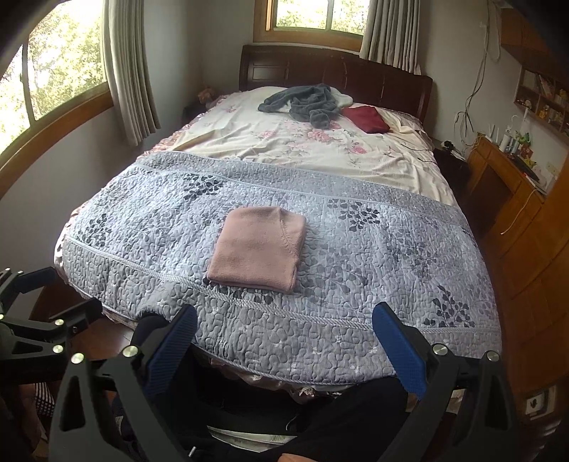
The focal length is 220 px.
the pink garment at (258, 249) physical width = 22 cm.
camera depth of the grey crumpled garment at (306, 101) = 132 cm.
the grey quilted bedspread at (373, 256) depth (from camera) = 60 cm.
